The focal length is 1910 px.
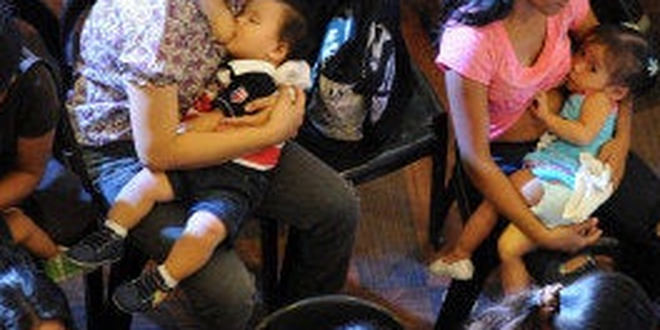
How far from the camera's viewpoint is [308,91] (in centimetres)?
421

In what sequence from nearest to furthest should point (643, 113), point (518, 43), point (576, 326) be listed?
point (576, 326) < point (518, 43) < point (643, 113)

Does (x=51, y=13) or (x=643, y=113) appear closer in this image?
(x=51, y=13)

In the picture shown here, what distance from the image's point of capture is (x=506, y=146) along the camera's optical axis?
166 inches

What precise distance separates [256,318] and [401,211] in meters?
0.88

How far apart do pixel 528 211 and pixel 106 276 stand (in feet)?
3.12

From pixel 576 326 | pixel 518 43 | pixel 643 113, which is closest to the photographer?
pixel 576 326

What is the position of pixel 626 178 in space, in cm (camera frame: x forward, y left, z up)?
(428, -67, -3)

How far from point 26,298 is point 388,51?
4.09ft

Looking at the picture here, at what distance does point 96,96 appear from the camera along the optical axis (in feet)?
13.1

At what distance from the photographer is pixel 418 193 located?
4.85 m

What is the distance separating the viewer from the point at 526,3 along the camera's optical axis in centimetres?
399

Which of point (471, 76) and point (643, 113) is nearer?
point (471, 76)

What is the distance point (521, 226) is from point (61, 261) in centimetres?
98

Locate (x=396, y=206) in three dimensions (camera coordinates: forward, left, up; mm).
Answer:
(4817, -167, -104)

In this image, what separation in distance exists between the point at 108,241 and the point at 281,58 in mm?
523

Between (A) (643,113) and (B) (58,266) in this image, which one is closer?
(B) (58,266)

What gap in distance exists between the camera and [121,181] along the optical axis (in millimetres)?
3980

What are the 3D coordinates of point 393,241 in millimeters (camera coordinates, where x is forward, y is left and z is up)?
(4725, -157, -188)

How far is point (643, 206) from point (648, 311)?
828 millimetres

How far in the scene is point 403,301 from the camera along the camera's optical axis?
457 centimetres

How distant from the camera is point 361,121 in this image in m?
4.25

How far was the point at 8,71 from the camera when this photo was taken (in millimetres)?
3653
